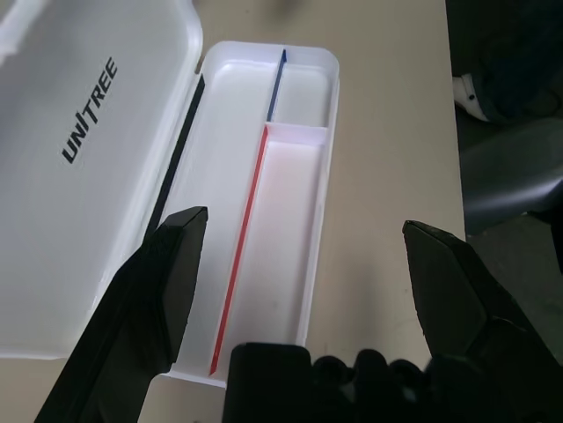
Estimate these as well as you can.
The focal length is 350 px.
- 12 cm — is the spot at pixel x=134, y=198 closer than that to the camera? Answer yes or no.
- no
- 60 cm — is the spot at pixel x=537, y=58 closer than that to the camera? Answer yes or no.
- no
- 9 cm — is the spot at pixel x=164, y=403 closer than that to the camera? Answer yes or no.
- no
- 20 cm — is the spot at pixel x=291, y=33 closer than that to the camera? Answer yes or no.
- no
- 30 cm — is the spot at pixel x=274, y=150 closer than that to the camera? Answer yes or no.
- yes
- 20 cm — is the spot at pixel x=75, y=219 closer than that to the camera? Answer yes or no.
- yes
